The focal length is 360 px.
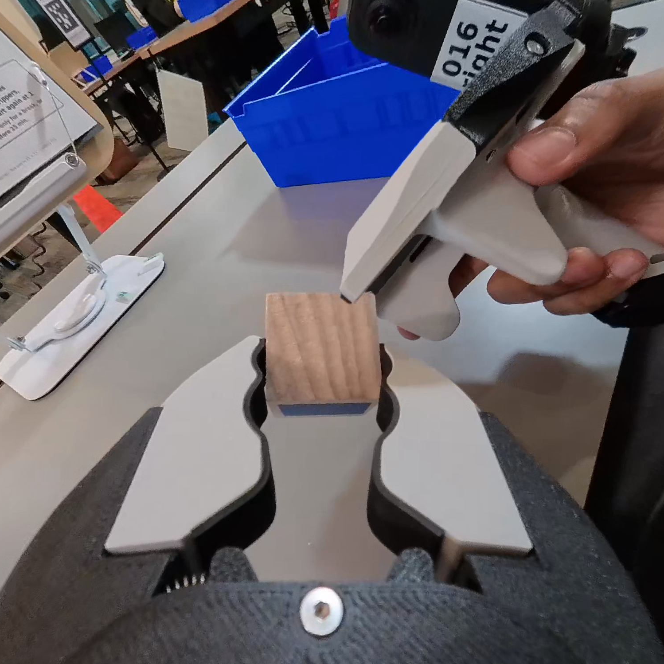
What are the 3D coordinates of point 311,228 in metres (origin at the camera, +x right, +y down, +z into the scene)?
(-0.023, -0.108, 0.402)

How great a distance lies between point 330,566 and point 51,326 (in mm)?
500

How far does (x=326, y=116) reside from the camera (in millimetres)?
380

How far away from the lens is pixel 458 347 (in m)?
0.234

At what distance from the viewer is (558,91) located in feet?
0.562

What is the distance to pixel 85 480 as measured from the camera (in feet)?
0.229

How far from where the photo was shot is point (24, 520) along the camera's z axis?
0.888 ft

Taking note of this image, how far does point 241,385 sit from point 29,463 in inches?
13.84

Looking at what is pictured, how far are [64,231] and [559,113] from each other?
7.195ft

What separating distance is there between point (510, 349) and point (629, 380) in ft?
0.295

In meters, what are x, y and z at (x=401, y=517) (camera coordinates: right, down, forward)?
(0.014, 0.036, 0.066)

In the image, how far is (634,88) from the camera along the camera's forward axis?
0.126m

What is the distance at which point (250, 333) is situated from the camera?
32.1cm

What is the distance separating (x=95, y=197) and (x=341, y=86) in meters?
2.977

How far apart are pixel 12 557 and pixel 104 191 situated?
4.440 meters

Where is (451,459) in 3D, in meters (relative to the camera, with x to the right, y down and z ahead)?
(0.026, 0.029, 0.076)

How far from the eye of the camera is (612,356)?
0.195 meters

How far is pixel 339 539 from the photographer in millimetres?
181
